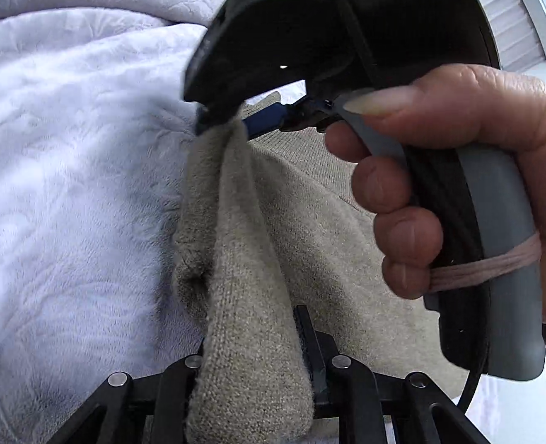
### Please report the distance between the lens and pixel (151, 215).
114mm

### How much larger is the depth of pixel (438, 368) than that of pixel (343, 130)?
100mm

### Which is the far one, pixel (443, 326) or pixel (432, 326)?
Pixel (432, 326)

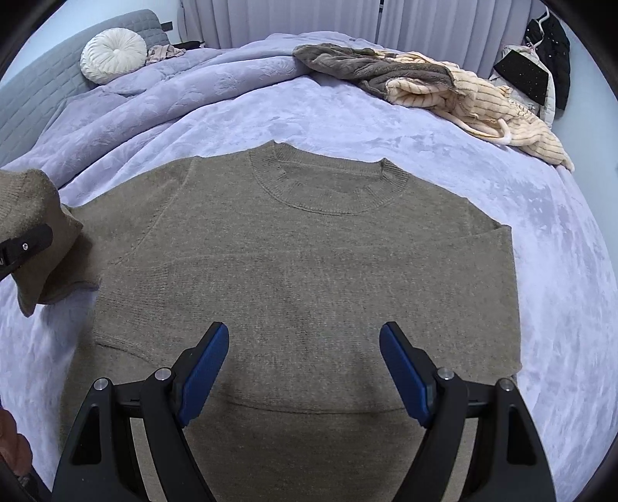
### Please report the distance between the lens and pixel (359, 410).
136mm

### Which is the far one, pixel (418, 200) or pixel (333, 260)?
Pixel (418, 200)

